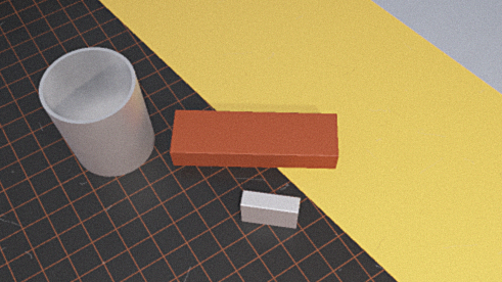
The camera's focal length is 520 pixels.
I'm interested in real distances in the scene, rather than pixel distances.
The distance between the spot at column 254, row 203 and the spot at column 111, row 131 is 14.2 cm.
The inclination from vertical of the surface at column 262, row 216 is 0 degrees.
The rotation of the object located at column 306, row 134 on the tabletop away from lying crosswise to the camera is 2 degrees.
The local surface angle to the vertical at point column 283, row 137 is 90 degrees.
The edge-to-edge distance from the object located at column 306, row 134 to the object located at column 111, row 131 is 2.3 cm.
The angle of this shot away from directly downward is 32 degrees.
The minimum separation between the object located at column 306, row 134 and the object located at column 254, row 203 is 4.4 cm.
